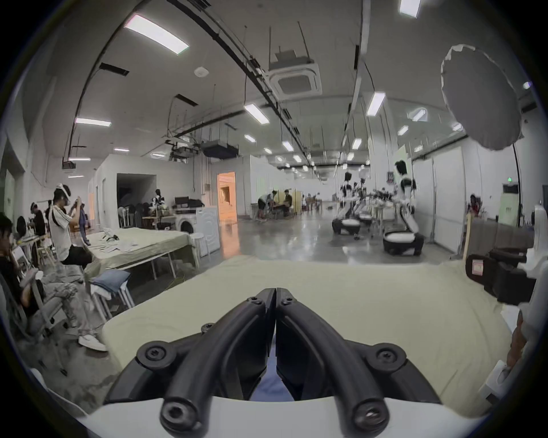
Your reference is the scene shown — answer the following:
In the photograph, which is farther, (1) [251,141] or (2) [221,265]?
(1) [251,141]

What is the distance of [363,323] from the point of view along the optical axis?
46.3 cm

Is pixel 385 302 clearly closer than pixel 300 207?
Yes

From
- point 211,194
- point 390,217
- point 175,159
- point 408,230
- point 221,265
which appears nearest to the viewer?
point 221,265

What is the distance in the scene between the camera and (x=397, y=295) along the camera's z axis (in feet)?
1.890

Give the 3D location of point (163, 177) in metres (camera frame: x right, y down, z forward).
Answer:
(-4.885, -1.875, 5.963)

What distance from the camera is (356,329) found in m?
0.444

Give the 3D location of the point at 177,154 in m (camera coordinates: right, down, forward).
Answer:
(-4.600, -3.099, 6.476)

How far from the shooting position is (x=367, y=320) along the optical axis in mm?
473

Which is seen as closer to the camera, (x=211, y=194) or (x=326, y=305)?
(x=326, y=305)

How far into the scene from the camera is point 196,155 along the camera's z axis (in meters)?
7.253

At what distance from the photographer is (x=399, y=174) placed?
7.079 ft

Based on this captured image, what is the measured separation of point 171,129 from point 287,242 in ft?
25.877

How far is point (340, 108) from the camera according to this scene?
5.857m

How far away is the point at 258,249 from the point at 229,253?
1.924 ft

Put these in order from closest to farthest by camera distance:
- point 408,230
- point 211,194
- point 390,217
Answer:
point 408,230 < point 390,217 < point 211,194

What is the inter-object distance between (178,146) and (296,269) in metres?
7.761

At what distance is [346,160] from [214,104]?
698.3 cm

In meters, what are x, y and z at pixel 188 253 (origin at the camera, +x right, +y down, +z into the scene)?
(-1.098, 0.434, 1.865)

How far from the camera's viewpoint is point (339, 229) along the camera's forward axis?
3.830 metres

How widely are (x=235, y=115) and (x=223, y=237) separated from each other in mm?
3781

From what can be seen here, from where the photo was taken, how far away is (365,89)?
14.195 feet

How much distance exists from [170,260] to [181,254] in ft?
0.640
